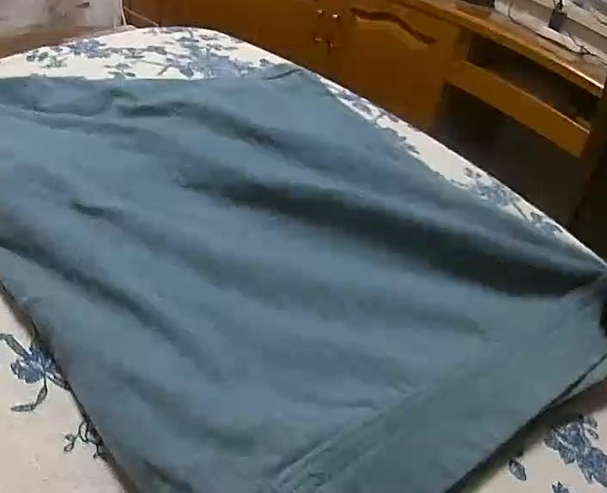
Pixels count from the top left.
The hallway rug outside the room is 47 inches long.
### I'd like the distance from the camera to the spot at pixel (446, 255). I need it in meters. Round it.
about 0.20 m

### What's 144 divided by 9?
144 divided by 9 is 16.

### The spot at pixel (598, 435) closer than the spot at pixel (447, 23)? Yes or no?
yes

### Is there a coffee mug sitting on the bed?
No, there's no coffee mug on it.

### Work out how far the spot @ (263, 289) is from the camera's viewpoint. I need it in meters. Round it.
about 0.18 m

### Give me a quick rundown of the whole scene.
A teal piece of fabric, possibly a garment, is spread out with some wrinkles over a white surface with a floral print. Behind it there's brown wooden furniture with cabinet doors and an open compartment.

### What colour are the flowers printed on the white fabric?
Blue

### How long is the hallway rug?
47 inches

